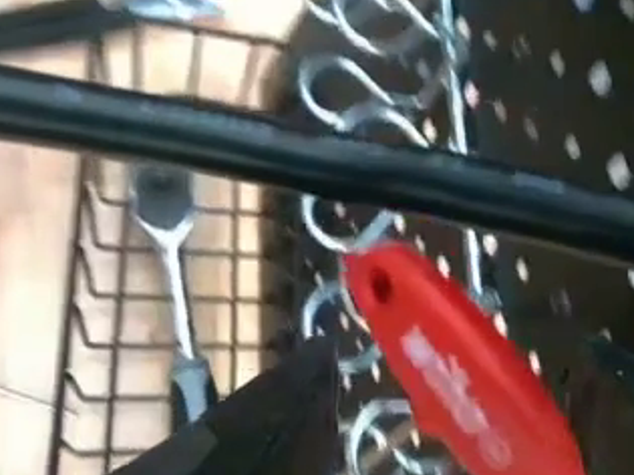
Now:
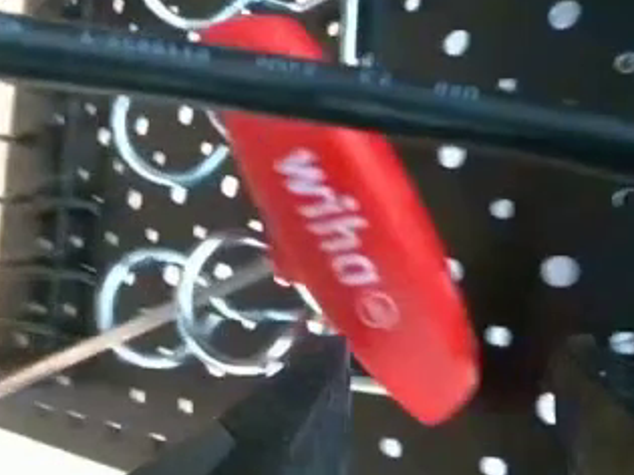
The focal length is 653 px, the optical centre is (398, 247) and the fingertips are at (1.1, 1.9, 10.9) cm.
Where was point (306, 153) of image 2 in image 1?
[419, 328]
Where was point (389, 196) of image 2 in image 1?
[487, 356]
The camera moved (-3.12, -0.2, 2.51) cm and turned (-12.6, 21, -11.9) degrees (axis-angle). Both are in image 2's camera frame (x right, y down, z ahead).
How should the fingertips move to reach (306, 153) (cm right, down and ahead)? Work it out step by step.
Same point in image 1: (419, 328)
Lens distortion: small
Without the rotation = (419, 328) rotated by (12.6, -21, 11.9) degrees = (169, 160)
Parallax in x = 169 − 306 = -137 px
Pixels from centre = 169 − 398 = -229 px
Depth = (focal length × move right − pixels from centre × move ahead) / parallax = (653 × (-3.12) − (-229) × 2.51) / (-137) = (-2037.36 − (-574.79)) / (-137) = -1462.57 / (-137) = 10.7 cm
Right of the camera = (x − centre x) × depth / focal length = (306 − 398) × 10.7 / 653 = -1.5 cm
Down from the camera = (y − centre y) × depth / focal length = (153 − 247) × 10.7 / 653 = -1.5 cm
From the fingertips = (right, down, depth) − fingertips = (-1.5, -1.5, 10.7) − (1.1, 1.9, 10.9) = (-2.6, -3.4, -0.2) cm
Would the fingertips close on that exact spot? no
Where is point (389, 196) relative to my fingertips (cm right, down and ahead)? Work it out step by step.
Same point in image 1: (487, 356)
Lens distortion: small
Without the rotation = (487, 356) rotated by (12.6, -21, 11.9) degrees = (236, 202)
Parallax in x = 236 − 389 = -153 px
Pixels from centre = 236 − 398 = -162 px
Depth = (focal length × move right − pixels from centre × move ahead) / parallax = (653 × (-3.12) − (-162) × 2.51) / (-153) = (-2037.36 − (-406.62)) / (-153) = -1630.74 / (-153) = 10.7 cm
Right of the camera = (x − centre x) × depth / focal length = (389 − 398) × 10.7 / 653 = -0.1 cm
Down from the camera = (y − centre y) × depth / focal length = (196 − 247) × 10.7 / 653 = -0.8 cm
From the fingertips = (right, down, depth) − fingertips = (-0.1, -0.8, 10.7) − (1.1, 1.9, 10.9) = (-1.2, -2.7, -0.2) cm
Would the fingertips close on that exact spot? no
